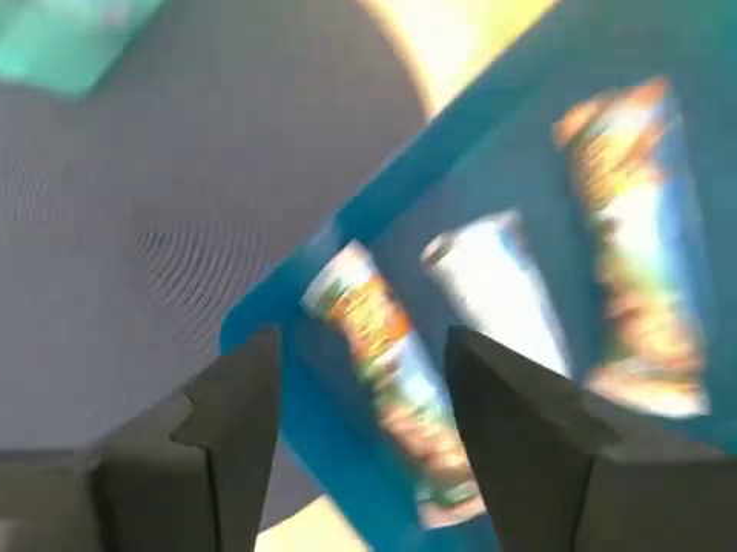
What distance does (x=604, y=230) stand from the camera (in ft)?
0.715

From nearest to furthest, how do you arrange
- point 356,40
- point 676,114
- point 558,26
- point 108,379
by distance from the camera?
point 558,26, point 676,114, point 356,40, point 108,379

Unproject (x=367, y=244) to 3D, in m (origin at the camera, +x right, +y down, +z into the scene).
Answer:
(-0.001, -0.015, 0.241)

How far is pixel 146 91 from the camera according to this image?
0.930ft

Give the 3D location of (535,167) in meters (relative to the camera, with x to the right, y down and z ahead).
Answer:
(0.076, -0.050, 0.236)

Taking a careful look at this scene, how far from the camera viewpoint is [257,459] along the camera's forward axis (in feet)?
0.272

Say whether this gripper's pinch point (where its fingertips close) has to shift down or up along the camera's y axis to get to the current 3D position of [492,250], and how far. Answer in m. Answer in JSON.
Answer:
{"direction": "up", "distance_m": 0.029}

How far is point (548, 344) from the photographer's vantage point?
0.685ft

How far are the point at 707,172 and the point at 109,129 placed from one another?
1.023 feet

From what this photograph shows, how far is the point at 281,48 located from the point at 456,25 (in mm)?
93

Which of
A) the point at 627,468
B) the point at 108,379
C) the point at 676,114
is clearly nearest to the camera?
the point at 627,468

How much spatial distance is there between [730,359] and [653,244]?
61 millimetres

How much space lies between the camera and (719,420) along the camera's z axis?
0.216 m

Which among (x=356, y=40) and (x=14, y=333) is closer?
(x=356, y=40)

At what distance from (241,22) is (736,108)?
242 mm

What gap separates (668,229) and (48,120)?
347 millimetres

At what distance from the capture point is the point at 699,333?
21.8 cm

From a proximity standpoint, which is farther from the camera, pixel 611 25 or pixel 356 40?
pixel 356 40

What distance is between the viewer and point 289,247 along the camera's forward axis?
26.0 centimetres

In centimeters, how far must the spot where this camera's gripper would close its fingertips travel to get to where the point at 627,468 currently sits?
5.9

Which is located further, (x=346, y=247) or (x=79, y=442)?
(x=79, y=442)

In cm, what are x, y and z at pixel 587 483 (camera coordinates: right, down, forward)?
(2.7, 2.6, 6.4)

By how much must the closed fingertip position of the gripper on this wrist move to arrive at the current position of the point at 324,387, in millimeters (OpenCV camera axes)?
(-22, 38, 136)

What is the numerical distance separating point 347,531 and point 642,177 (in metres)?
0.208

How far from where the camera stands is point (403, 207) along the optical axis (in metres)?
0.236

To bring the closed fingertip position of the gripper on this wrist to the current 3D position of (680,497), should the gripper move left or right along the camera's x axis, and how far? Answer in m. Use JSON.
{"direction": "right", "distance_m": 0.031}

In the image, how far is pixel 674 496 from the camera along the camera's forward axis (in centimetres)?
5.2
